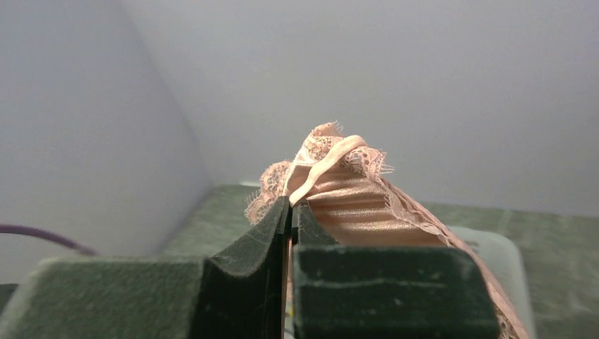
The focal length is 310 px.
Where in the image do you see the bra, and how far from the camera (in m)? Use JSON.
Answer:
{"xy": [368, 204], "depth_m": 0.132}

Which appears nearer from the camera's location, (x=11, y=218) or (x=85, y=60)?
(x=11, y=218)

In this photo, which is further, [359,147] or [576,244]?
[576,244]

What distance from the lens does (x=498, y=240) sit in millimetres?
461

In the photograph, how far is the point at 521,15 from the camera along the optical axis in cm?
43.4

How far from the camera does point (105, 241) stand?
693mm

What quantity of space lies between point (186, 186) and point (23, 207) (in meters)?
0.378

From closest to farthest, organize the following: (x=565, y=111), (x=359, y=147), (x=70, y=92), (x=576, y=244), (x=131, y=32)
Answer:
1. (x=359, y=147)
2. (x=565, y=111)
3. (x=576, y=244)
4. (x=70, y=92)
5. (x=131, y=32)

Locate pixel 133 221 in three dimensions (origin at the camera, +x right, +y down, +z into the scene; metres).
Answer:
(-0.424, 0.132, 0.752)

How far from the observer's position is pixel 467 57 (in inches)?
19.42

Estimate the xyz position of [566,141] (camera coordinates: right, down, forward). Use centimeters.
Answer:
(43.8, -4.4, 50.6)

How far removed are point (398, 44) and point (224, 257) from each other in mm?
538

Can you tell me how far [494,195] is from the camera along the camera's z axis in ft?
2.034

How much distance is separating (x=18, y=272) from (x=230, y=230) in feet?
1.342

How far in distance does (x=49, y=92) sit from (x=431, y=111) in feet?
2.423

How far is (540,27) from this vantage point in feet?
1.419

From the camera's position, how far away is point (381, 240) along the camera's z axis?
0.430 ft

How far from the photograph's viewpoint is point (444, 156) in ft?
2.019
